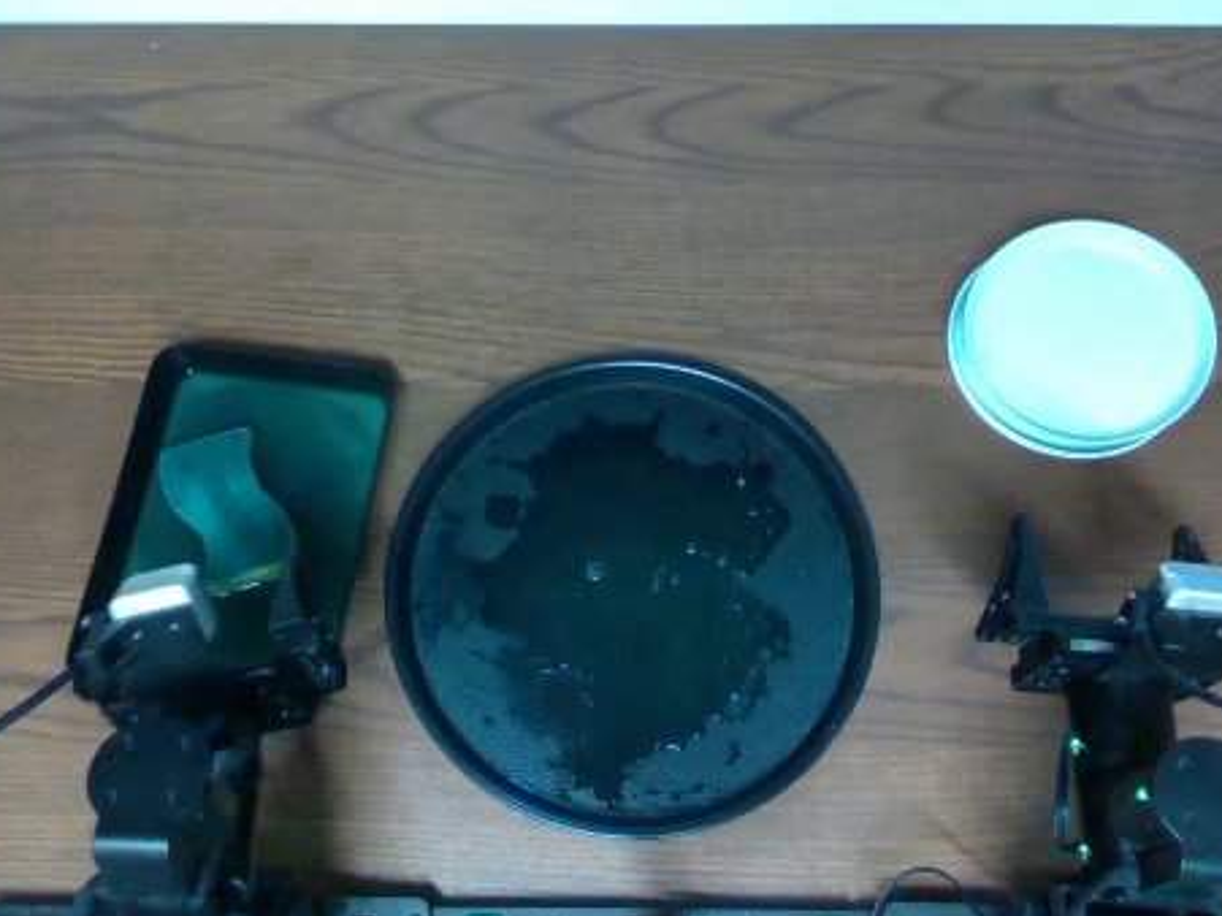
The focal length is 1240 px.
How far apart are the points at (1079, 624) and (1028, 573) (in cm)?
4.0
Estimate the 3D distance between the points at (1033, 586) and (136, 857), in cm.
49.5
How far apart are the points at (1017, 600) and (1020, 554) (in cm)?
4.1
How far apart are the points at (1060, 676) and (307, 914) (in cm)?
46.0
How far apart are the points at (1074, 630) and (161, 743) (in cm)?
48.8
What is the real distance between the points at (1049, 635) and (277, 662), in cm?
42.9
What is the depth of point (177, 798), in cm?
56.6
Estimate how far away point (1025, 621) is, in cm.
69.5
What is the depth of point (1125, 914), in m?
0.648
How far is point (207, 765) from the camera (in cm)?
57.6
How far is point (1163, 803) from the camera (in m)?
0.589
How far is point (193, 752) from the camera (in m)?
0.580
